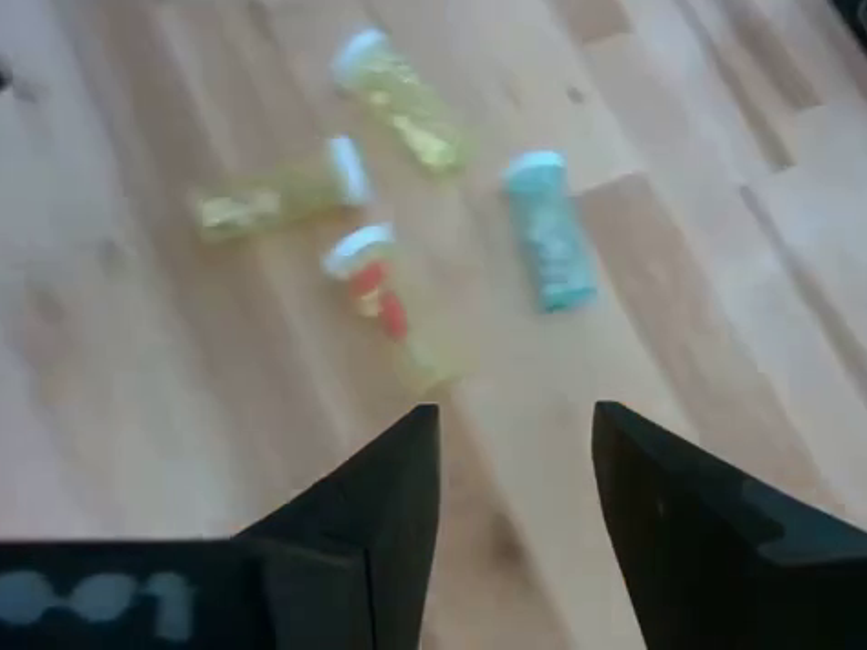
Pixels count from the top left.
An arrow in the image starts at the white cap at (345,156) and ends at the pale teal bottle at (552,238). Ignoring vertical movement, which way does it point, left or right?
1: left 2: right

2

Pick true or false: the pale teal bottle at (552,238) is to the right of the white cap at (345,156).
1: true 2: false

1

